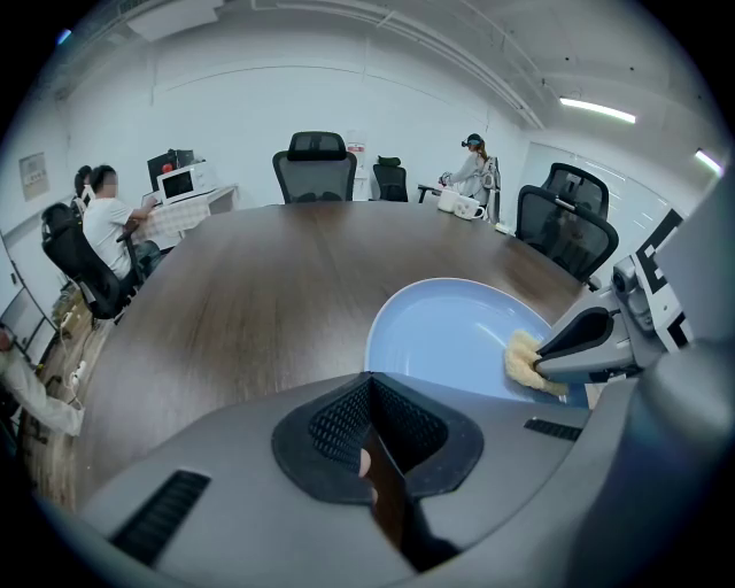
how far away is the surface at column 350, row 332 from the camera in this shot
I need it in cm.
The surface at column 350, row 332 sits about 18.3 centimeters away.
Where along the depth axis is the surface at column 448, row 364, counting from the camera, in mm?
Estimated at 158 millimeters.
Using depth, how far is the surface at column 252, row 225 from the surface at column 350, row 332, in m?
That's roughly 0.428 meters.
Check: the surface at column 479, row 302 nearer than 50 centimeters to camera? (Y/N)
Y
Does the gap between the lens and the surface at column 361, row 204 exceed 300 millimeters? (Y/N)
Y
